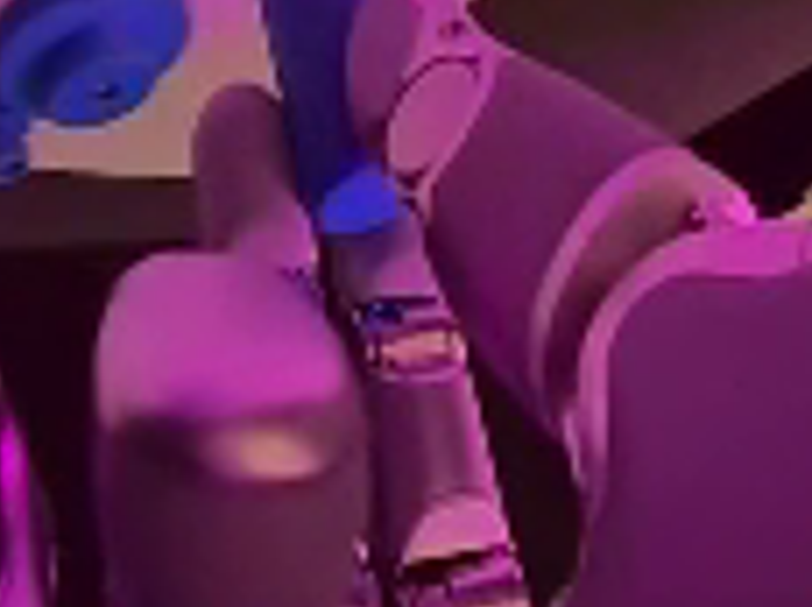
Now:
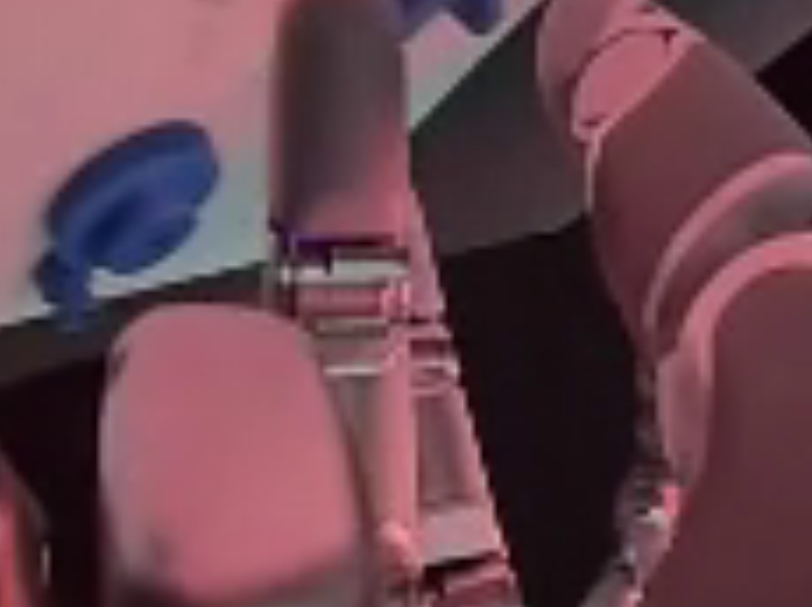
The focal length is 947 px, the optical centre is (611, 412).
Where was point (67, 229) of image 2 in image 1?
[7, 55]
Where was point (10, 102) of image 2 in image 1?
out of view
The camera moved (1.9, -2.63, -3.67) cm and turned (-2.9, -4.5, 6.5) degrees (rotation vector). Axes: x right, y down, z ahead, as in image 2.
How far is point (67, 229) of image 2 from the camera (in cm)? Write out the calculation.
In image 1: (7, 55)
Lens distortion: too large to triangulate
Depth by eye ≈ 27.1 cm
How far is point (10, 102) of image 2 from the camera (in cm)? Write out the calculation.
In image 1: out of view, so can't triangulate
Depth by eye ≈ 21.6 cm
